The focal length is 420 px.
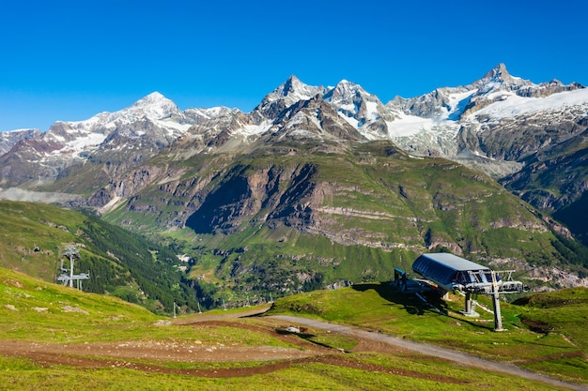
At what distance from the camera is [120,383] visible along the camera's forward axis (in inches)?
1662

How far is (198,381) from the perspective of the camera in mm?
48344

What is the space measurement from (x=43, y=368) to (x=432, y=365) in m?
55.2

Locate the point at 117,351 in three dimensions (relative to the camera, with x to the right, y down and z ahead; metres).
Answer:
(-24.40, 21.60, 58.22)

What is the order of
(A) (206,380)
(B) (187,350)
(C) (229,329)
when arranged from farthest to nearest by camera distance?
(C) (229,329), (B) (187,350), (A) (206,380)

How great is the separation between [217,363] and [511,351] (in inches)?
2195

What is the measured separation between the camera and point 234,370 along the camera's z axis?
56.1 metres

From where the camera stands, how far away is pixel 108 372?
47.1m

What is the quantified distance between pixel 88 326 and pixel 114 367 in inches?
1270

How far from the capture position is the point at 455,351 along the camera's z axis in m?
78.6

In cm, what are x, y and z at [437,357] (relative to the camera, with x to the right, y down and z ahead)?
(2488, 2823, 7300)

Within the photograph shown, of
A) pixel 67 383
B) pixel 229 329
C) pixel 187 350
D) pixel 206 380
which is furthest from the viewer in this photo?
pixel 229 329

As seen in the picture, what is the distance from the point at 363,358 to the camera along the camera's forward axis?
65.8 metres

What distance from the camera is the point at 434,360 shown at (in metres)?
71.6

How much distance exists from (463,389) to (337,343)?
27814 mm

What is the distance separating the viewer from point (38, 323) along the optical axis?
76.2m

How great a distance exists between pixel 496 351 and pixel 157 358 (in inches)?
2397

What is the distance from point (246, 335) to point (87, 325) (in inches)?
1211

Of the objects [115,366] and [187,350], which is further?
[187,350]

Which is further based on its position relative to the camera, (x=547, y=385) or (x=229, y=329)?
(x=229, y=329)

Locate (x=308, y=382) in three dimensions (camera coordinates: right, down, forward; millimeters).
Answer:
(1794, 23031, 51781)

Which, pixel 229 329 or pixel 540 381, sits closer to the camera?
pixel 540 381

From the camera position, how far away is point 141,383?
4334 cm
